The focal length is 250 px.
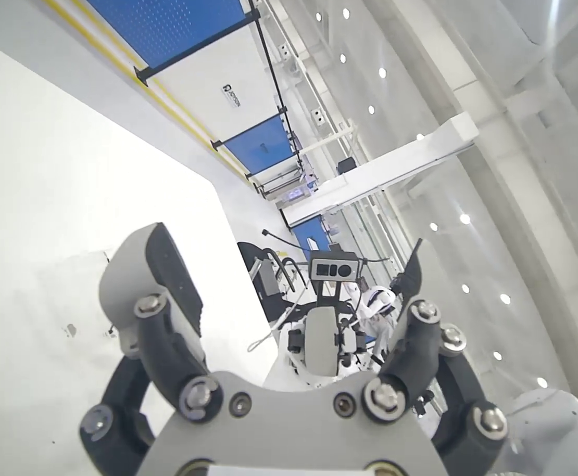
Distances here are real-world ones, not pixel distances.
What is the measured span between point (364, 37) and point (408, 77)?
119.6cm

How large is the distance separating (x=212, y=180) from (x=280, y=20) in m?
4.310

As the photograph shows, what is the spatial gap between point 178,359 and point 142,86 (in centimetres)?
267.9

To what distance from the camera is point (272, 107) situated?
10.290 ft

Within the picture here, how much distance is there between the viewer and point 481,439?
58mm

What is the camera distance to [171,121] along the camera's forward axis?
2384 millimetres

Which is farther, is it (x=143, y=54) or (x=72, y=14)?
(x=143, y=54)

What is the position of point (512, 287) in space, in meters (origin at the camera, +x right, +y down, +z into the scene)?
(3.925, 0.882, 4.149)

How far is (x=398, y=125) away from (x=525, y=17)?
261.4 cm

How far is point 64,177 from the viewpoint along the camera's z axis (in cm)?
30.6

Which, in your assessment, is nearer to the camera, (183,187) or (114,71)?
(183,187)

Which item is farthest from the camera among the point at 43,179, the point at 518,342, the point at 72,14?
the point at 518,342

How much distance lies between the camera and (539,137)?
10.085 feet

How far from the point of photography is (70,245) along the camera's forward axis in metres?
0.278

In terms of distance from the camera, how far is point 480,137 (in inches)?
137.75

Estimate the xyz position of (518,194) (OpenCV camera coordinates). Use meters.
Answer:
(3.339, -0.633, 3.384)

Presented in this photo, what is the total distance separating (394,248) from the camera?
5.763m

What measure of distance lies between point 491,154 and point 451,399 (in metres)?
4.680

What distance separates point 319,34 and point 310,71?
2.369ft

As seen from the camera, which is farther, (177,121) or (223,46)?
(177,121)

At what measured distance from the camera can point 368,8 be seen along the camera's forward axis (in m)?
4.119

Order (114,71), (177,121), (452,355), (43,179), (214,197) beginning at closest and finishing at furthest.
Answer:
(452,355) → (43,179) → (214,197) → (114,71) → (177,121)

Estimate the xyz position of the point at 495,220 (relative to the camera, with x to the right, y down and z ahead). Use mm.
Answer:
(3520, -289, 4049)
